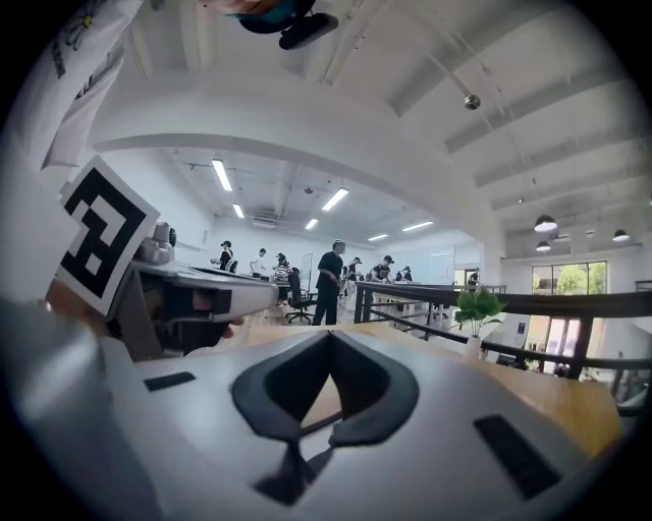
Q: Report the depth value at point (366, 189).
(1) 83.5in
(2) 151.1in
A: 2
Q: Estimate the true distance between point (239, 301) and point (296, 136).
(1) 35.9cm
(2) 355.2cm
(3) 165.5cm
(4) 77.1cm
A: 3
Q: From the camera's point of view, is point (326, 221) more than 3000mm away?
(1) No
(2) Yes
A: 2
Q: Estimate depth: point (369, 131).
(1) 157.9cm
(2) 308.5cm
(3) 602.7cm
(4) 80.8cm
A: 1
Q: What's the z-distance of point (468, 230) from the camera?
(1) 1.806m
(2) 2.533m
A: 2
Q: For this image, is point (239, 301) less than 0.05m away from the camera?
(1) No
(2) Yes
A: 1
